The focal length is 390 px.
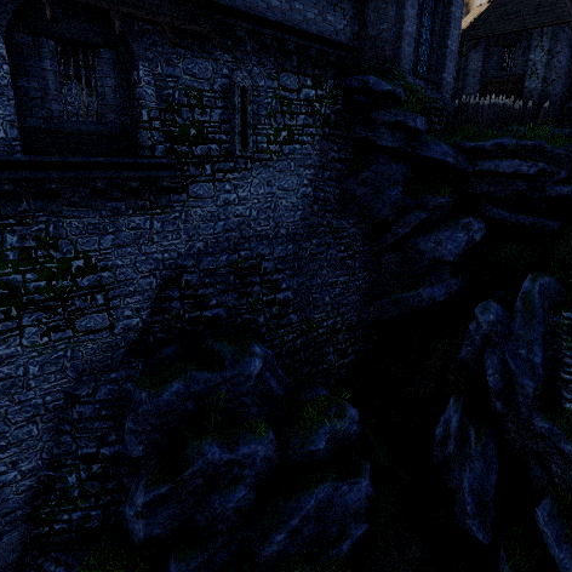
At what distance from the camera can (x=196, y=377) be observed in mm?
11457

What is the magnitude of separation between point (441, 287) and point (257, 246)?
860cm

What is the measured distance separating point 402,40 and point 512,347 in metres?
13.5

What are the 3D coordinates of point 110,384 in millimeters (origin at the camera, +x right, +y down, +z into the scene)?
(-5017, 2811, 11860)

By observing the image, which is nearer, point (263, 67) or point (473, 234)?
point (263, 67)

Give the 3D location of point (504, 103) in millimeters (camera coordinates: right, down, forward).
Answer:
(11798, -9838, 19461)

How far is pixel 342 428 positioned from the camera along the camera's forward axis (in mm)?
13220

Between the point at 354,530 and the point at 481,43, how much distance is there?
27658mm

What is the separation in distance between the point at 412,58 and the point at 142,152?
513 inches

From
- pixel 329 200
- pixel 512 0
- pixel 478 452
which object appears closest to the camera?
pixel 478 452

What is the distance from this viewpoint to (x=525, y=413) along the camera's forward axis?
13.3m

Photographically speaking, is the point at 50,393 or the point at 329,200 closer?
the point at 50,393

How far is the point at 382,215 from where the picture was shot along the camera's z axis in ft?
55.0

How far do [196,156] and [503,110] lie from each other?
1729 centimetres

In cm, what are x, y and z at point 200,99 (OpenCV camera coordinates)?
(-255, -565, 1160)

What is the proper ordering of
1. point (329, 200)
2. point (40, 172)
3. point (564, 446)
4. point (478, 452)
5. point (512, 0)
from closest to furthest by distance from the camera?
point (40, 172)
point (564, 446)
point (478, 452)
point (329, 200)
point (512, 0)

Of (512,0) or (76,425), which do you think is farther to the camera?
(512,0)

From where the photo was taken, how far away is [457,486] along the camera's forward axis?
46.3 ft

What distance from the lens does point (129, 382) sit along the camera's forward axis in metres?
11.9

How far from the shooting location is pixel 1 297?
10.0m

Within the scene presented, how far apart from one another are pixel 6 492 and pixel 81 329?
4.73 m

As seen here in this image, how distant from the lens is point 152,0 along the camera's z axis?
9.26 meters

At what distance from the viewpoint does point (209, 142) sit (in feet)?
39.8
